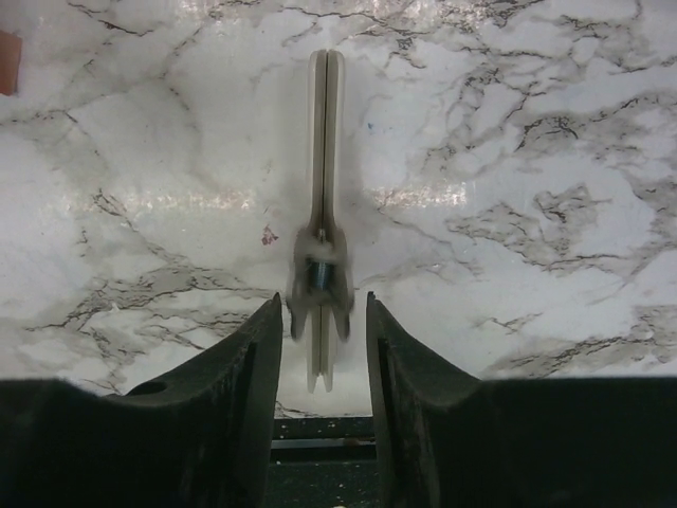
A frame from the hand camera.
Operator: the camera and the spot at pixel (424, 189) more than 40 cm apart?
Robot: No.
Operator: How far from the camera would you say the spot at pixel (430, 373) is? Tell me briefly.
Robot: The estimated depth of the spot at pixel (430, 373) from the camera is 8.5 cm.
Operator: Depth to the spot at pixel (148, 26), please. Tell me briefly.
Robot: The spot at pixel (148, 26) has a depth from the camera of 15.1 cm.
Operator: what depth is the spot at pixel (438, 250) at
Tell me briefly.
Robot: Looking through the camera, the spot at pixel (438, 250) is about 19.4 cm away.
Operator: The spot at pixel (611, 253) nearer to the lens than the spot at pixel (160, 22)?
Robot: No.
